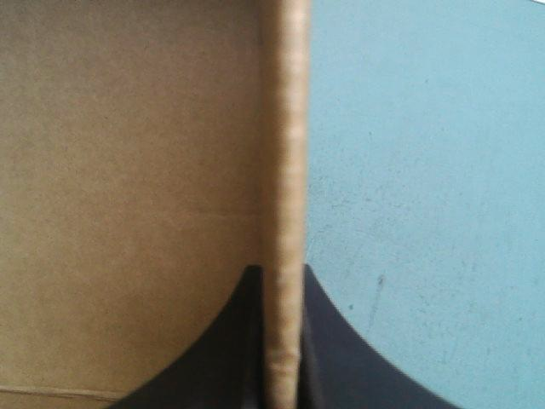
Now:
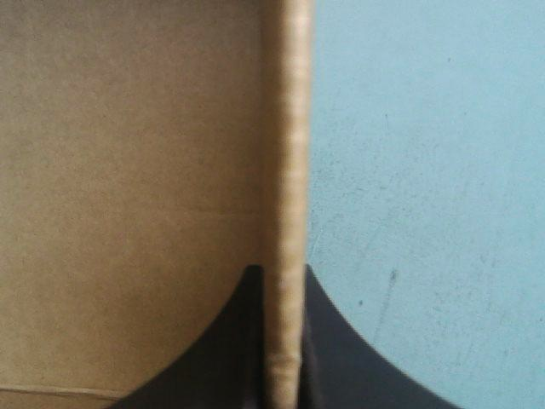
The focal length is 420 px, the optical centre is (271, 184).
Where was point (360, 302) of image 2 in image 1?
[350, 307]
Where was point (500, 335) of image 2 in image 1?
[482, 334]
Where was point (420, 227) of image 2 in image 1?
[404, 235]
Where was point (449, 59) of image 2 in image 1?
[426, 80]
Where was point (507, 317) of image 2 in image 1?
[488, 317]
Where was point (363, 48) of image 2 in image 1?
[347, 72]
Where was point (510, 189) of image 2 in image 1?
[486, 198]
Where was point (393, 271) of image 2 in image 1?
[381, 276]
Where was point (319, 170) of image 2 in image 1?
[310, 185]
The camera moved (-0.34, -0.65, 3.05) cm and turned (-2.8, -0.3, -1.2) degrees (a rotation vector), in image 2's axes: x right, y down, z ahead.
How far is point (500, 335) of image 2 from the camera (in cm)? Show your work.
Match in image 1: (482, 334)
Lens distortion: small
With the camera's turn undone = (482, 334) rotated by (2.8, 0.3, 1.2) degrees = (478, 316)
Shift in x = 478 - 500 = -22 px
Pixels from centre = 478 - 271 = 207 px
Depth = (focal length * move right - pixels from centre * move ahead) / shift = (420 * (-0.34) - 207 * 3.05) / (-22) = (-142.8 - 631.35) / (-22) = -774.15 / (-22) = 35.2 cm
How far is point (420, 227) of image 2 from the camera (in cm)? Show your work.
Match in image 1: (404, 235)
Lens distortion: small
With the camera's turn undone = (404, 235) rotated by (2.8, 0.3, 1.2) degrees = (405, 217)
Shift in x = 405 - 420 = -15 px
Pixels from centre = 405 - 271 = 134 px
Depth = (focal length * move right - pixels from centre * move ahead) / shift = (420 * (-0.34) - 134 * 3.05) / (-15) = (-142.8 - 408.7) / (-15) = -551.5 / (-15) = 36.8 cm
